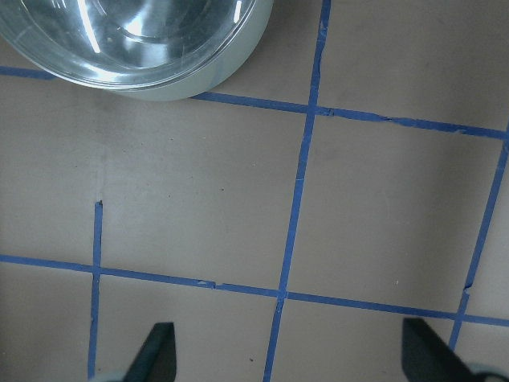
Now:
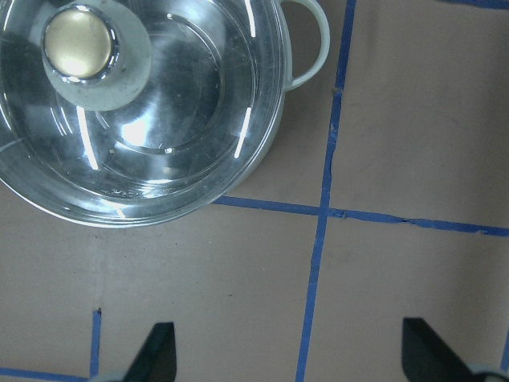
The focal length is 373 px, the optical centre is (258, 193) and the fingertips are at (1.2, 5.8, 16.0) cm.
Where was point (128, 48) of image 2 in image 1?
out of view
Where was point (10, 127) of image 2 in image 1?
out of view
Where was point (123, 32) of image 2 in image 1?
out of view
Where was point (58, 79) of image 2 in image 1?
out of view
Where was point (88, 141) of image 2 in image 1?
[89, 24]
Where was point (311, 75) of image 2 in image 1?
out of view
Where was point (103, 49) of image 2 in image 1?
out of view
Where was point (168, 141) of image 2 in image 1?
[164, 30]
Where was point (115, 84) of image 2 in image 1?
out of view
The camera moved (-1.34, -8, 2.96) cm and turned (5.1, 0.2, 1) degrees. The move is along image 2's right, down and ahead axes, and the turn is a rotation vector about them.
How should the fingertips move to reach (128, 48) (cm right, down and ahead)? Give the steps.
In image 1: out of view, so can't triangulate
Depth: about 23.3 cm
Right of the camera = (x - centre x) * depth / focal length = (128 - 258) * 23.3 / 373 = -8.1 cm
Down from the camera = (y - centre y) * depth / focal length = (48 - 193) * 23.3 / 373 = -9.1 cm
From the fingertips = (right, down, depth) - fingertips = (-8.1, -9.1, 23.3) - (1.2, 5.8, 16.0) = (-9.3, -14.9, 7.3) cm
Between the fingers? no
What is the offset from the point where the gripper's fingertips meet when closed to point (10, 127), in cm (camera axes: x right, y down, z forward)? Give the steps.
In image 1: out of view, so can't triangulate
Depth: about 29.3 cm
Right of the camera = (x - centre x) * depth / focal length = (10 - 258) * 29.3 / 373 = -19.5 cm
Down from the camera = (y - centre y) * depth / focal length = (127 - 193) * 29.3 / 373 = -5.2 cm
From the fingertips = (right, down, depth) - fingertips = (-19.5, -5.2, 29.3) - (1.2, 5.8, 16.0) = (-20.7, -11.0, 13.3) cm
Between the fingers? no
